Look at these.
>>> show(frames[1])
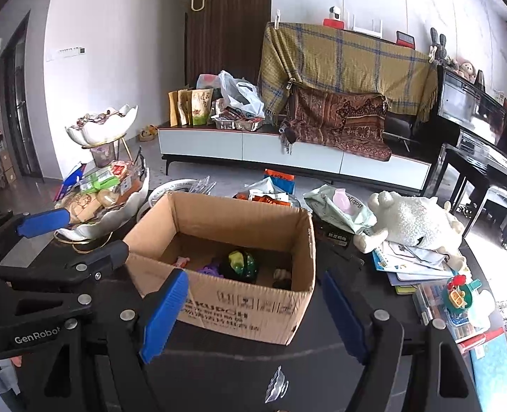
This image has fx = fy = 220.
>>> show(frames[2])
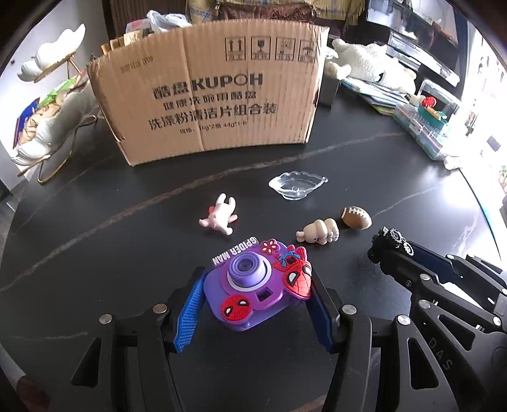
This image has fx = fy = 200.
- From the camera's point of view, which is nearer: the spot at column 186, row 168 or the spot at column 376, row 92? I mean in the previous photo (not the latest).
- The spot at column 376, row 92
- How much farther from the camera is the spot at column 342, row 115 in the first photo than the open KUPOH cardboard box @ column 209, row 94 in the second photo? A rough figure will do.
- 1.1 metres
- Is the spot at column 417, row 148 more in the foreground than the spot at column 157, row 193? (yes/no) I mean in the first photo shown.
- No
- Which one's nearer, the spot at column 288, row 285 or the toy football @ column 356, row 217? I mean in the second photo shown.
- The spot at column 288, row 285
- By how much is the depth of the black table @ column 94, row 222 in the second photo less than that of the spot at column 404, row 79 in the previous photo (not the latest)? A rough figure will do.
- 0.8 metres
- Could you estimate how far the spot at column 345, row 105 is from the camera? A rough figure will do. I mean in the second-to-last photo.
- 1.3 metres
